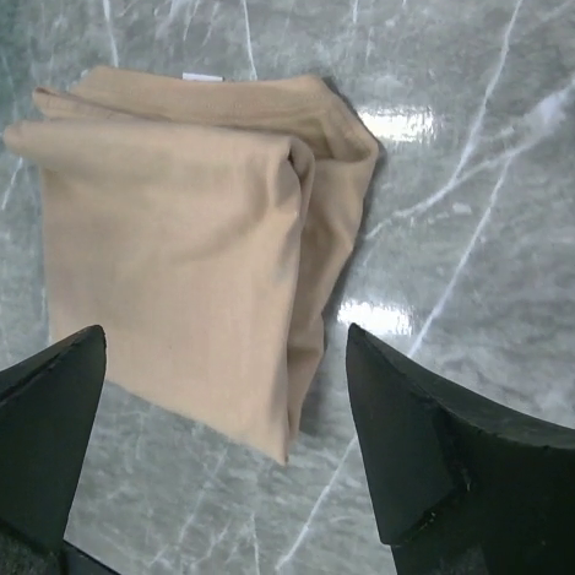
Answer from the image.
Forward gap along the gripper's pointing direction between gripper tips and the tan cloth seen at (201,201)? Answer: Close to 14 cm.
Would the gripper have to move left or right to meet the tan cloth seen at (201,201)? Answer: The tan cloth seen at (201,201)? left.
